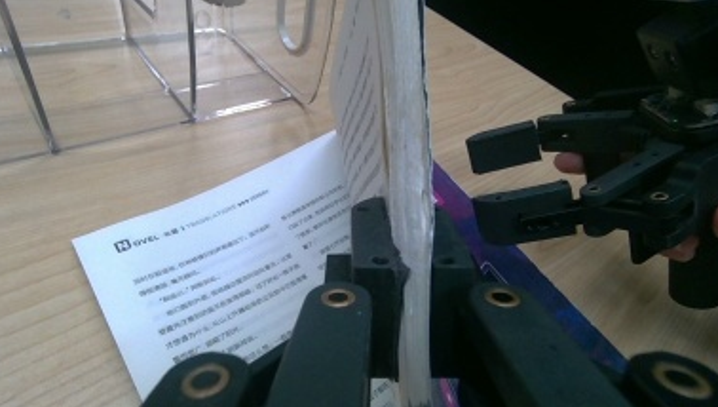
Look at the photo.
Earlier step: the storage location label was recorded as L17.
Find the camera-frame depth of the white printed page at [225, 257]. Around 20.0 cm.
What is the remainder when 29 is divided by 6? 5
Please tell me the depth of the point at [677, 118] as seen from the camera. Around 17.7 cm.
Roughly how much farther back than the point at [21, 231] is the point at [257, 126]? Around 9.4 cm.
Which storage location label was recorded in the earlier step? L17
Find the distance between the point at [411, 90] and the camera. Around 8.3 cm.
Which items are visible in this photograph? The view shows printed pages held by a black gripper, a second black gripper, a clear plastic holder and a wooden-patterned table.
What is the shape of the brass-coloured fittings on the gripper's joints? Round, like rings
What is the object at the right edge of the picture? A black robotic gripper
